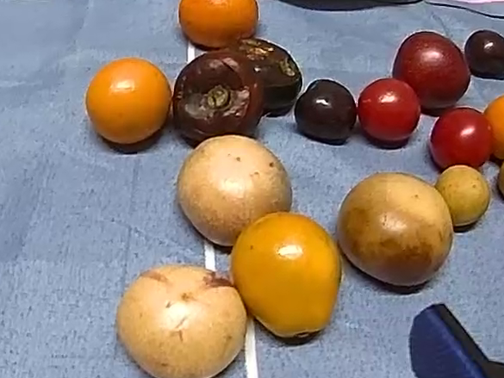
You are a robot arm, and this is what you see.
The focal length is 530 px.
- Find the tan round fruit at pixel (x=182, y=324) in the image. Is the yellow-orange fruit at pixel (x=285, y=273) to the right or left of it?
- right
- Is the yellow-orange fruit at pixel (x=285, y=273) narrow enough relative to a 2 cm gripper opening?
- no
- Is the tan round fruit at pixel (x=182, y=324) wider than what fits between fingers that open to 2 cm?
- yes
